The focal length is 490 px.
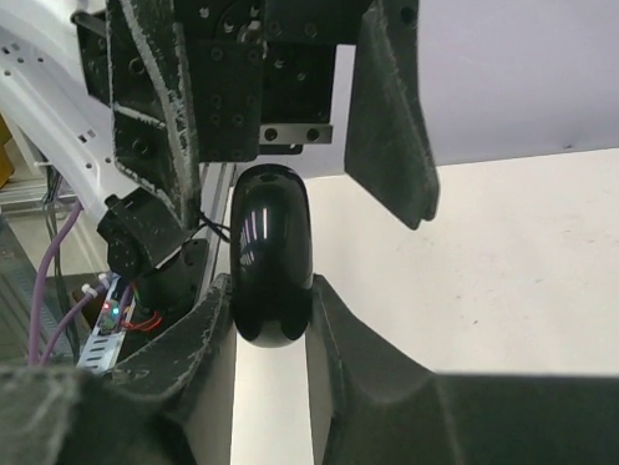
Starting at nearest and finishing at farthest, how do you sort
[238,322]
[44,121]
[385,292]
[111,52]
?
[238,322], [111,52], [44,121], [385,292]

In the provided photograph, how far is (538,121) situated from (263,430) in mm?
623

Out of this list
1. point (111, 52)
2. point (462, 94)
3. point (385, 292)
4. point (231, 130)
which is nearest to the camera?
point (111, 52)

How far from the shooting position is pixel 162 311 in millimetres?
513

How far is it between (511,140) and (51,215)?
0.742 meters

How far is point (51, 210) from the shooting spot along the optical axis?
75.2 centimetres

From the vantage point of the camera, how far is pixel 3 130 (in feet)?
2.600

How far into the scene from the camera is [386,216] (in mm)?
627

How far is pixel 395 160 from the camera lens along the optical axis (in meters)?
0.167

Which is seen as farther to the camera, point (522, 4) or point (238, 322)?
point (522, 4)

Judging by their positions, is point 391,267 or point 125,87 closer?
point 125,87

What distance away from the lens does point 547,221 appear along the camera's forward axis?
0.587 metres

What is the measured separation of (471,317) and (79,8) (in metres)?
0.427

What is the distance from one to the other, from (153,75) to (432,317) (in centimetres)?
40.7

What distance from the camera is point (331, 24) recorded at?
203mm

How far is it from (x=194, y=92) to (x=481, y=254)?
0.438 metres

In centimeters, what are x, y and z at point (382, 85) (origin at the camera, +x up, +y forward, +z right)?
(5.2, 17.3, 2.6)

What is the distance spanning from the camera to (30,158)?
31.15 inches

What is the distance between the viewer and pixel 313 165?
0.785 m

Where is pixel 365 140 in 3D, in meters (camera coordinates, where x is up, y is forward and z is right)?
(0.036, 0.188, 0.021)

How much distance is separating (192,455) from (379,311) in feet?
1.469

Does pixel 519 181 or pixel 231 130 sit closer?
pixel 231 130

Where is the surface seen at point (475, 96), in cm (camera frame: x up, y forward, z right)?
(20.2, 73.1, 24.5)
